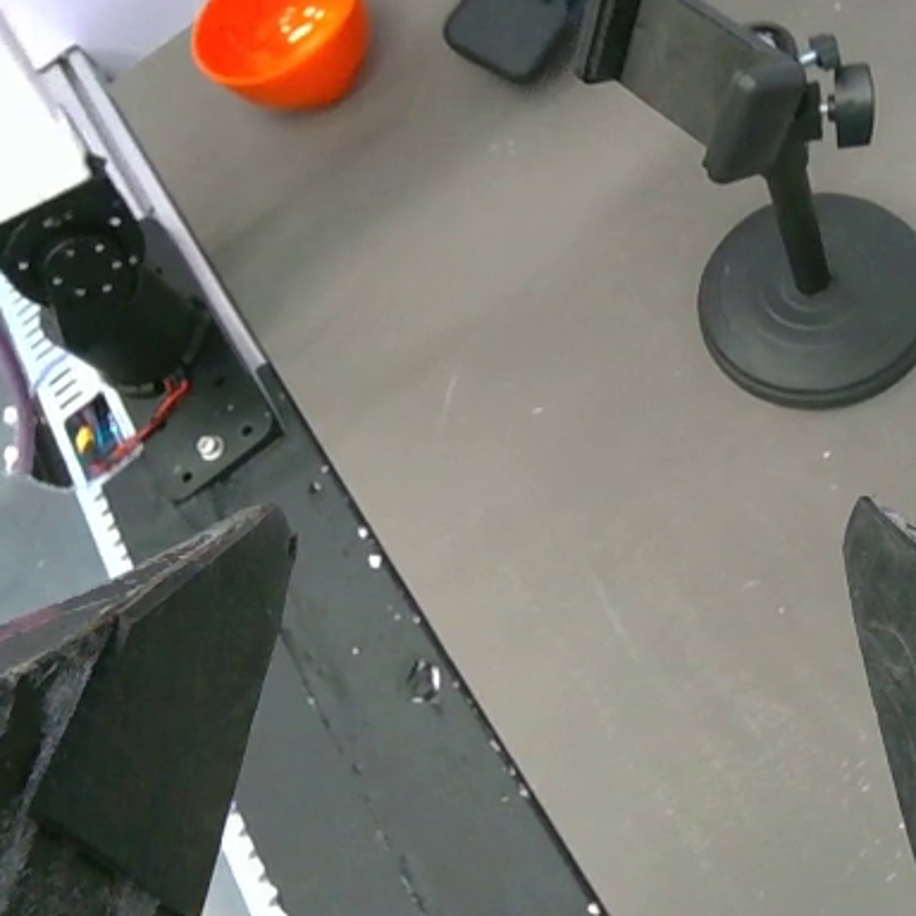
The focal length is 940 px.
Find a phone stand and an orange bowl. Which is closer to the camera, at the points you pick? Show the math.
Phone stand: pixel (821, 292), depth ≈ 43.4 cm
Orange bowl: pixel (282, 32), depth ≈ 60.2 cm
Compare the depths: 43.4 < 60.2
Closer to the camera: phone stand
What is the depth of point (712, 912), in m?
0.36
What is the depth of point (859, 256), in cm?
43.7
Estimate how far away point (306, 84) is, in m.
0.56
